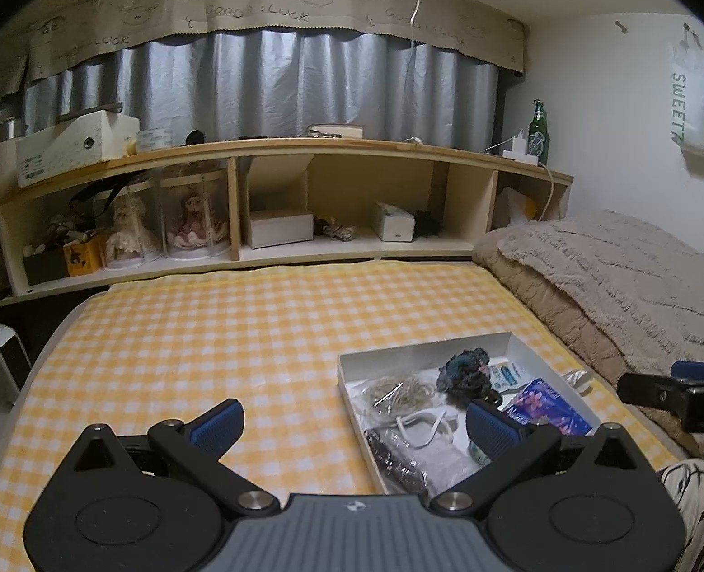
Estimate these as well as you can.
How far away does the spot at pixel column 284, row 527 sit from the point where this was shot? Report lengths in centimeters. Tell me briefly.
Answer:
Looks like 4.9 cm.
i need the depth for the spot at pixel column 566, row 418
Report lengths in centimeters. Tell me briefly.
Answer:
Somewhere near 34.0 cm.
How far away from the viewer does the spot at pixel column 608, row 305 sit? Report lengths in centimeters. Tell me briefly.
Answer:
Its depth is about 52.4 cm.
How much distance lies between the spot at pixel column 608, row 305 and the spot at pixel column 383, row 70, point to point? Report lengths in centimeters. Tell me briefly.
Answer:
roughly 94.4 cm
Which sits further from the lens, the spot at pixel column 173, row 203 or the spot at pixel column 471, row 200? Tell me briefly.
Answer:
The spot at pixel column 471, row 200 is deeper.
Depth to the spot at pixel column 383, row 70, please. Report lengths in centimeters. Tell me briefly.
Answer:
94.9 cm.
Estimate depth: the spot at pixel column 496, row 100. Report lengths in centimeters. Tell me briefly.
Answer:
It's roughly 108.8 cm from the lens.
